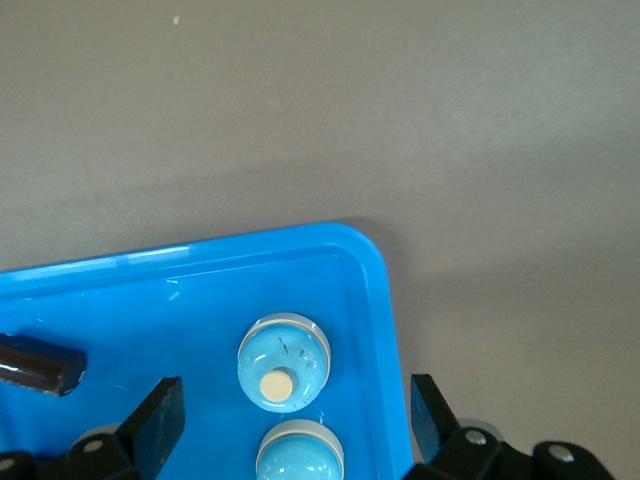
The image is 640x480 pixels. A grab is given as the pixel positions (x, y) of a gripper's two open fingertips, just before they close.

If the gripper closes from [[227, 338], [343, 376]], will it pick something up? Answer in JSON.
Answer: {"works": true}

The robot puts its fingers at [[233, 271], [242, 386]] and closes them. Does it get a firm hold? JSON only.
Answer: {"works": false, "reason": "slips"}

